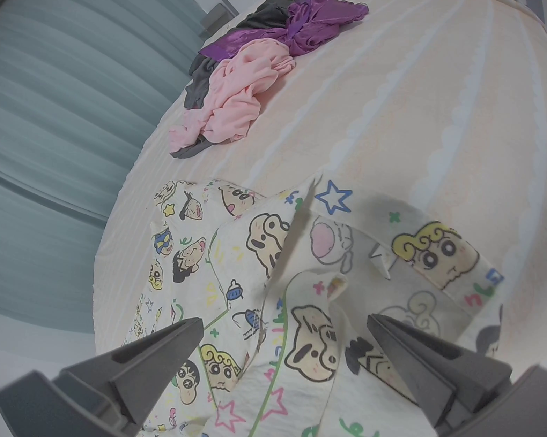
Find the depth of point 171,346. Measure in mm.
Close to 59 mm.
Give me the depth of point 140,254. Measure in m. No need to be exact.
I'd estimate 0.34 m.
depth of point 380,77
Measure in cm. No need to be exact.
15 cm or so.
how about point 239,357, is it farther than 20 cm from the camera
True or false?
false
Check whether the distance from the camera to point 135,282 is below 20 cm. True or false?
false
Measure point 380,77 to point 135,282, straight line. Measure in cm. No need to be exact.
Close to 54 cm.
